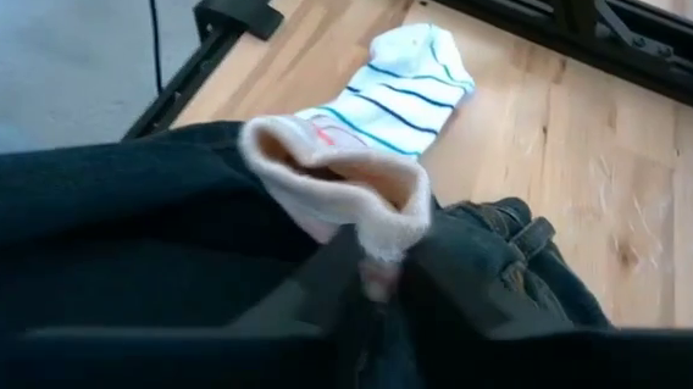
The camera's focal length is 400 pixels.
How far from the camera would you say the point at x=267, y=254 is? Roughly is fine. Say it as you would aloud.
Thirteen centimetres.
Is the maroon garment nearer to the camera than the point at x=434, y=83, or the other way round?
No maroon garment in view.
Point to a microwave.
Not in view.
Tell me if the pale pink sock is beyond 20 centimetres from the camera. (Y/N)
N.
